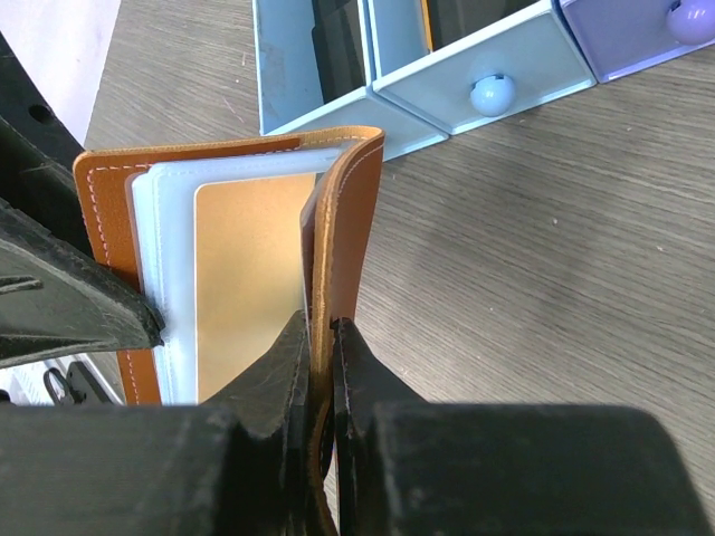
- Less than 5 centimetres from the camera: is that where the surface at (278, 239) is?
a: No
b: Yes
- a: No
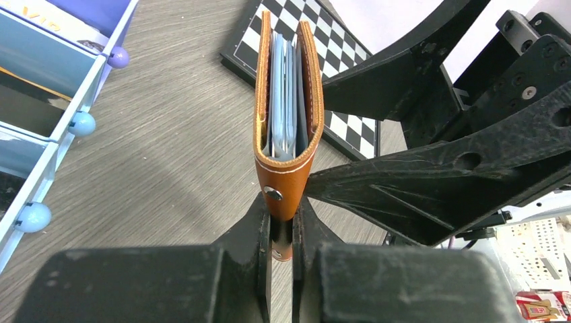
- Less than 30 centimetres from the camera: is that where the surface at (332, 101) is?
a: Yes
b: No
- a: Yes
